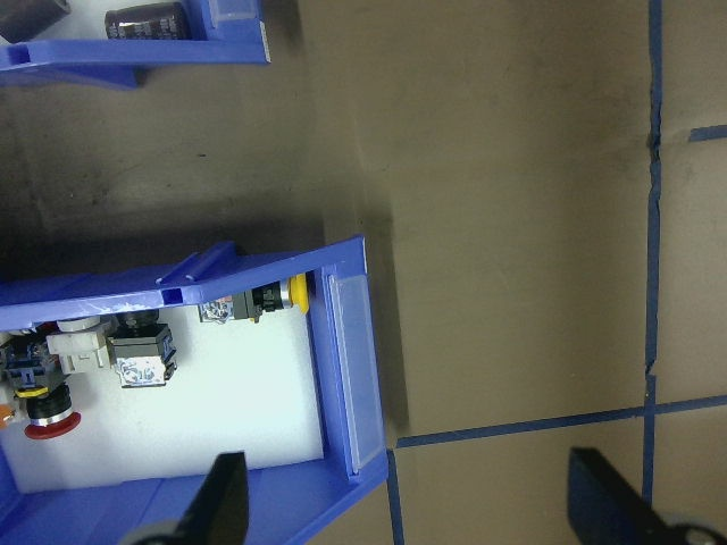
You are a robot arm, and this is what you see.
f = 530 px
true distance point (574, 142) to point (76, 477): 49.4 cm
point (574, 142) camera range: 41.3 cm
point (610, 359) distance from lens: 46.1 cm
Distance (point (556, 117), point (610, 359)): 21.5 cm
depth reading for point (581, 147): 41.5 cm
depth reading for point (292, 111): 39.9 cm
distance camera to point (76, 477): 44.2 cm
